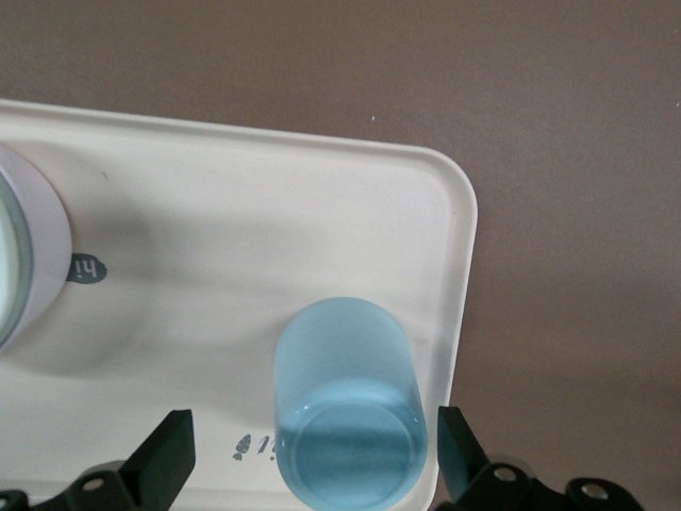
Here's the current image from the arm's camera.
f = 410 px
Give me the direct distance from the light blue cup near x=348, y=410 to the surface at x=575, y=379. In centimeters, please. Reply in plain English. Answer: Just about 17.2cm.
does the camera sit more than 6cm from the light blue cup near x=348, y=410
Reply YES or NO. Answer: YES
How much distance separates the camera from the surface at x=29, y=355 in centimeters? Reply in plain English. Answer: The camera is 21.5cm from the surface at x=29, y=355.
